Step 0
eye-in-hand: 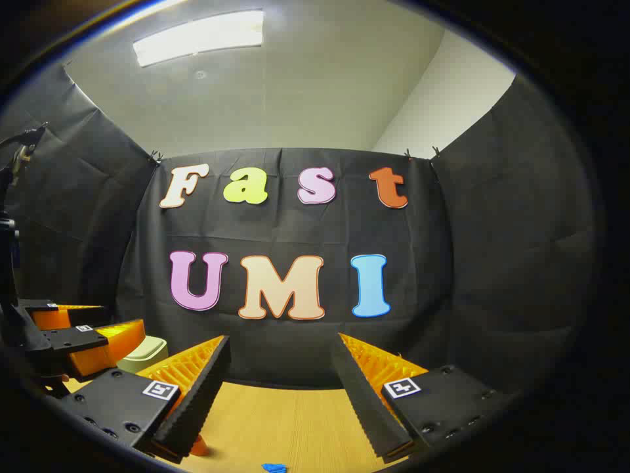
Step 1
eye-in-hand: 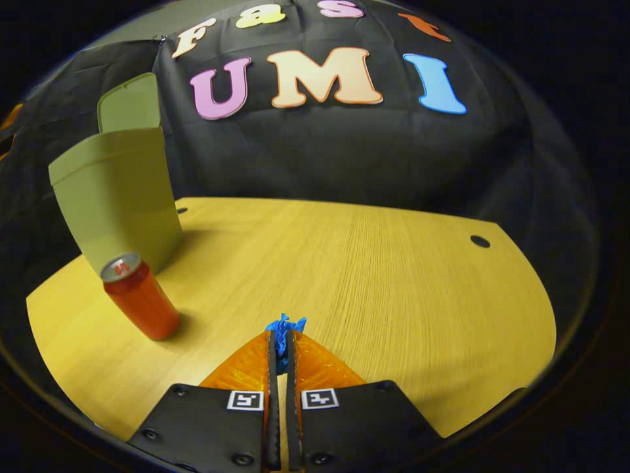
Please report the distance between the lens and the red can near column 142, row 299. 14.9 centimetres
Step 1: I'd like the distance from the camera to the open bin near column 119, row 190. 20.3 centimetres
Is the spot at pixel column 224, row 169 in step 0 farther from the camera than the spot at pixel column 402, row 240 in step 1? Yes
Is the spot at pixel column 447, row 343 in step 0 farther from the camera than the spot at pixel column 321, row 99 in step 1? Yes
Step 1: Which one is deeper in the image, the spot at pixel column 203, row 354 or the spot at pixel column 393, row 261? The spot at pixel column 393, row 261
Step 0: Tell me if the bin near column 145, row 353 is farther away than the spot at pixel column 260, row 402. No
